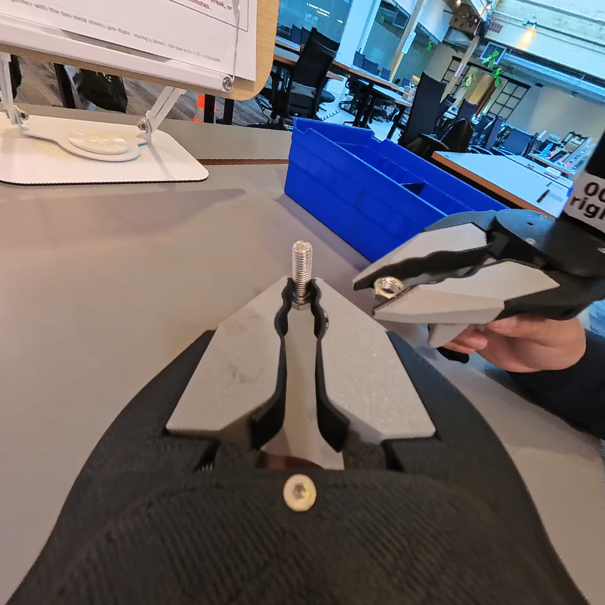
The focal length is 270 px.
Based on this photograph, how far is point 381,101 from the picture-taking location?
4.662 m

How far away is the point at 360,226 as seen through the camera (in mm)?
358

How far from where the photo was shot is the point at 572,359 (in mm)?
196

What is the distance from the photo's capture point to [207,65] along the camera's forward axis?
0.913 ft

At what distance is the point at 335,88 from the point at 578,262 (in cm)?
626.5

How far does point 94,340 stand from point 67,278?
0.064m

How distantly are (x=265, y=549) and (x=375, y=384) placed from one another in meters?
0.045

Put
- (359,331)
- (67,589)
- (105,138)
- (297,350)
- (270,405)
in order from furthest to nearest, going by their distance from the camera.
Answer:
1. (105,138)
2. (297,350)
3. (359,331)
4. (270,405)
5. (67,589)

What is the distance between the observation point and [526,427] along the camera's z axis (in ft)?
0.820

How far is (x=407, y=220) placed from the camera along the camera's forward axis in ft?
1.011

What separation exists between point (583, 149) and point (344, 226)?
679.8 centimetres

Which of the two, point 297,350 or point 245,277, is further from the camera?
point 245,277

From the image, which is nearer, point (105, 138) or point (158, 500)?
point (158, 500)

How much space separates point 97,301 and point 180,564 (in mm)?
211

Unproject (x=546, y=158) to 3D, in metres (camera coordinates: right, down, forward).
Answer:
(3.909, -2.302, 4.358)

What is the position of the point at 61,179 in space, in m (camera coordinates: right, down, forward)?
(-0.246, -0.126, 0.278)

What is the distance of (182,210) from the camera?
1.036 ft

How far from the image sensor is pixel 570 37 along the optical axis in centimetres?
484.0

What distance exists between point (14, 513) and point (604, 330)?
366.0cm

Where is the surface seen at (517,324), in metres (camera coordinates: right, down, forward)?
(0.130, 0.013, 0.163)

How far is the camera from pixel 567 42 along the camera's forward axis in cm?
490.2

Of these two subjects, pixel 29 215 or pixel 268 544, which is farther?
pixel 29 215

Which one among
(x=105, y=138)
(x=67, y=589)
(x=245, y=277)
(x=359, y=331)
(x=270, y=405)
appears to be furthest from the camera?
(x=105, y=138)
